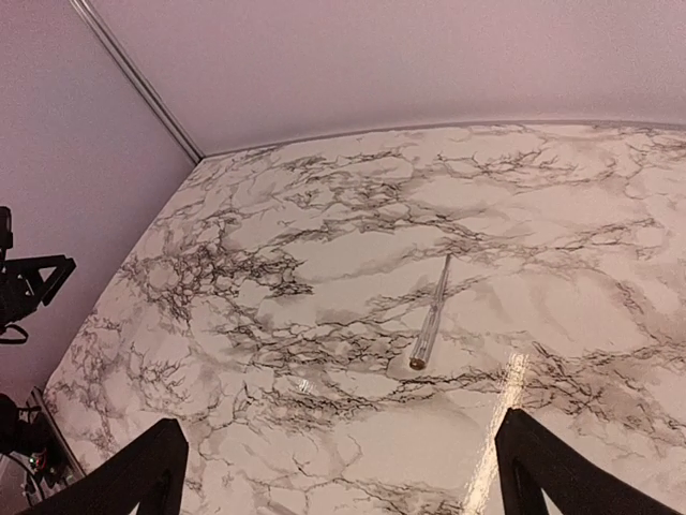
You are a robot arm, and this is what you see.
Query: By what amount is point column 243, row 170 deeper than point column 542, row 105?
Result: Around 11.1 in.
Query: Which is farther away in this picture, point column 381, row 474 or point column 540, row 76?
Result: Point column 540, row 76.
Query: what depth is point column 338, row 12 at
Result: Around 19.0 in.
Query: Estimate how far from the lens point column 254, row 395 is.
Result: Around 14.9 in.
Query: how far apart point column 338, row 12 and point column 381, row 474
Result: Around 23.4 in.
